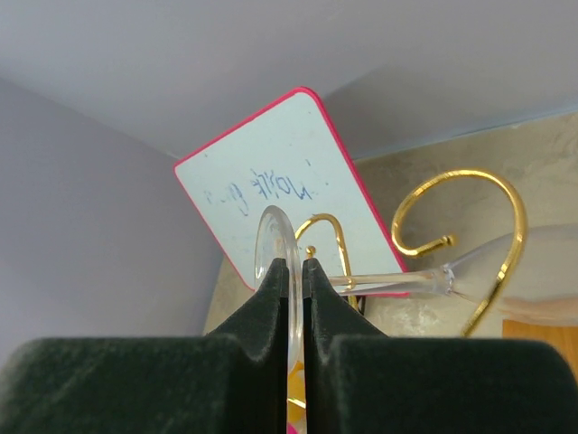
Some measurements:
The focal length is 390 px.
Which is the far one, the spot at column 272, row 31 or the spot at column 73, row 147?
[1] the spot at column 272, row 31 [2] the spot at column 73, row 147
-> [2] the spot at column 73, row 147
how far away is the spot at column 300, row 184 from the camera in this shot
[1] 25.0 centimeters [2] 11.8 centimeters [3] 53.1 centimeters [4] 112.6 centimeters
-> [3] 53.1 centimeters
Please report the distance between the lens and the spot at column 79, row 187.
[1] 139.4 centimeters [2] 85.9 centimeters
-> [2] 85.9 centimeters
